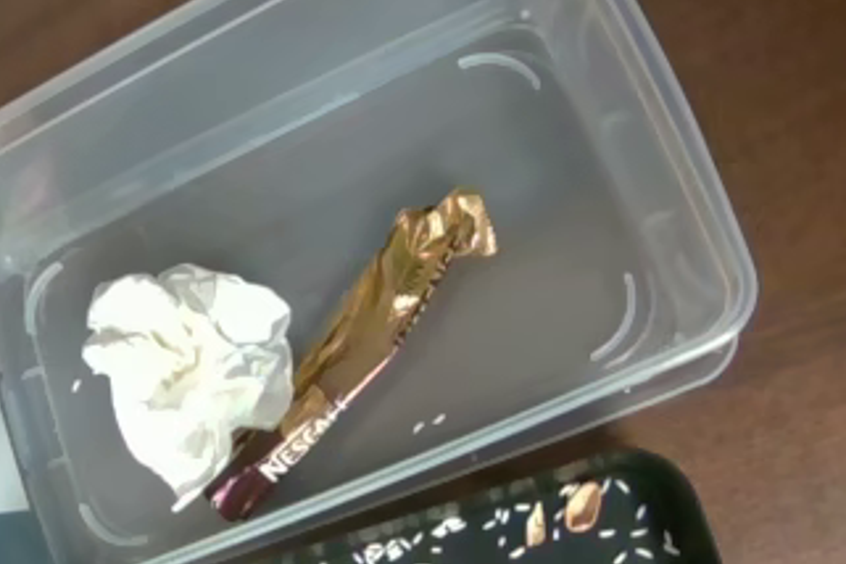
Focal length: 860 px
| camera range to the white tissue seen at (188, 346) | 35.5 cm |
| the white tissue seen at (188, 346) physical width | 8.4 cm |
